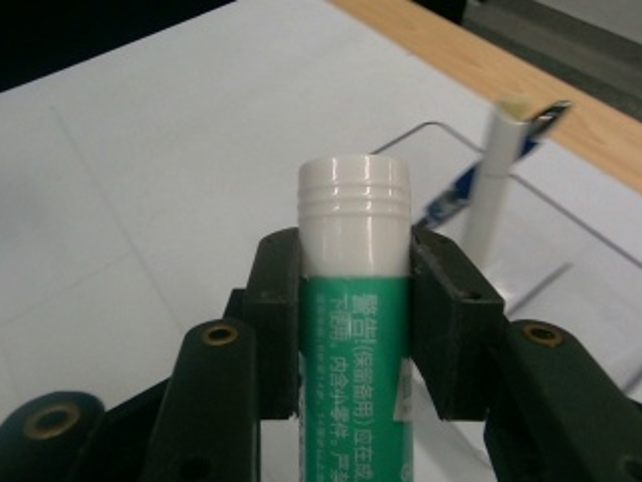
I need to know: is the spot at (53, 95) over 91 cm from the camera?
no

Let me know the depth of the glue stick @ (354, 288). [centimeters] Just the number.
7.4

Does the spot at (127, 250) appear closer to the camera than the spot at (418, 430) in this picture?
no

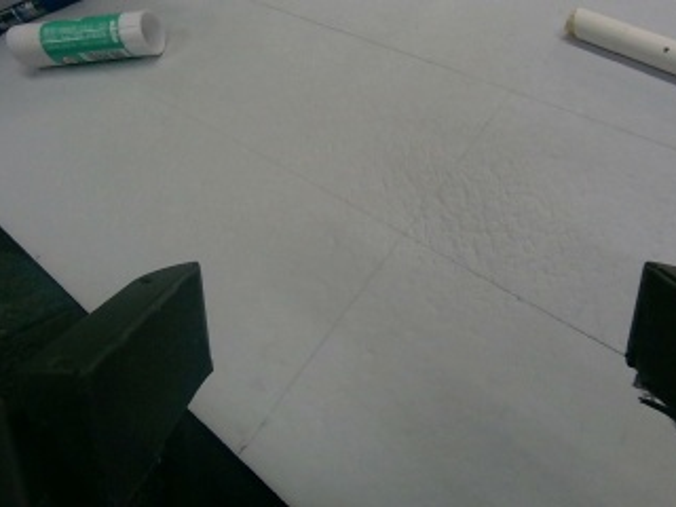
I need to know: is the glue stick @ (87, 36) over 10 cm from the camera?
yes

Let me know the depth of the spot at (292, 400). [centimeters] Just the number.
18.0

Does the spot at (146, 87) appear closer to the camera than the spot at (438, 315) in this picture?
no

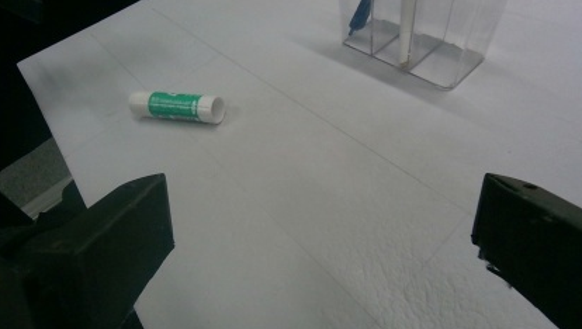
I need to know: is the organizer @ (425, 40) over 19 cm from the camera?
yes

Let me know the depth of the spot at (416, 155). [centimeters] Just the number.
23.0

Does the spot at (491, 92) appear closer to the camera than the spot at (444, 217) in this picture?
no

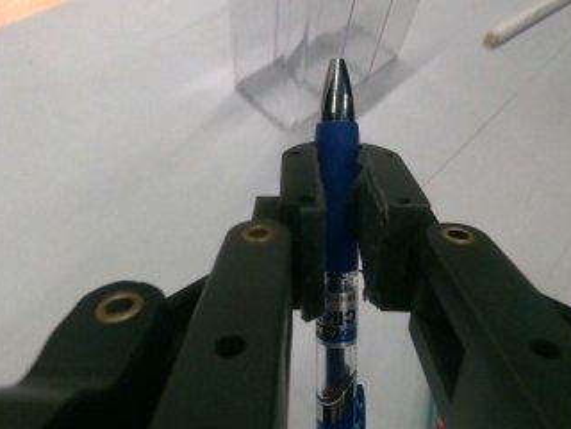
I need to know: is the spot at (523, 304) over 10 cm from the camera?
no

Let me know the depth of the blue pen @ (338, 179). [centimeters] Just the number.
10.4

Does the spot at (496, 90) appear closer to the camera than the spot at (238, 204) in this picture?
no

